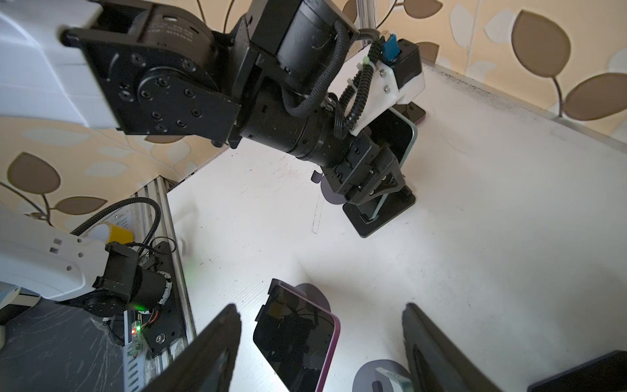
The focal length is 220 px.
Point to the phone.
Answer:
[397,139]

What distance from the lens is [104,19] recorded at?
134 mm

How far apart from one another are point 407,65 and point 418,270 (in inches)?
10.26

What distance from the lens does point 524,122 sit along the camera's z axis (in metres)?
0.394

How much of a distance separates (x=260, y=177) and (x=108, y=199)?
1.408ft

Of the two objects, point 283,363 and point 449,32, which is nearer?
point 283,363

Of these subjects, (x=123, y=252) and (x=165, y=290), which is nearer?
(x=123, y=252)

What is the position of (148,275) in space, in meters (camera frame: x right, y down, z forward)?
(-0.303, 0.139, 0.392)

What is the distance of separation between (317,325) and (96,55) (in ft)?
0.813

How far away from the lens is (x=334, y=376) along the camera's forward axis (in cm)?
29.8

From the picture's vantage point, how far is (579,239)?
29.5 cm

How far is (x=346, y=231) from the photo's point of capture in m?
0.389

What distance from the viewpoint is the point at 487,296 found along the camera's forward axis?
293mm

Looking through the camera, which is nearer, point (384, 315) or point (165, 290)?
point (384, 315)

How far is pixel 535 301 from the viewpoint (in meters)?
0.277

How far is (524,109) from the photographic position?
1.332 feet

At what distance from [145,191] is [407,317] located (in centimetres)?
71.7

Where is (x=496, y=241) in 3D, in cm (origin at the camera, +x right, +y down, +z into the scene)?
(25.9, 6.9, 32.0)
